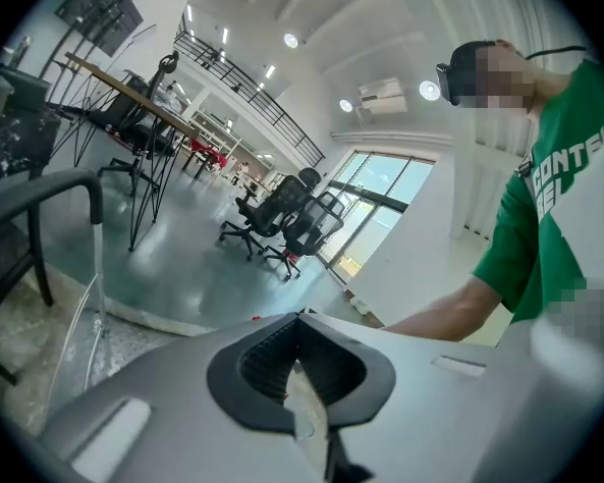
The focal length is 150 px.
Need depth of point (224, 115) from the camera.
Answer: It's about 15.1 feet away.
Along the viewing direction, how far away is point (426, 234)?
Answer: 9.0 feet from the camera.
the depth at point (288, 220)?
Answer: Maybe 6.4 feet.
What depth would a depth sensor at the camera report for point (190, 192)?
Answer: 6.6 feet or so.
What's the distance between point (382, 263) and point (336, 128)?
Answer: I get 21.0 feet.
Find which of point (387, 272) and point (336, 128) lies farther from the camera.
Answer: I'd go with point (336, 128).
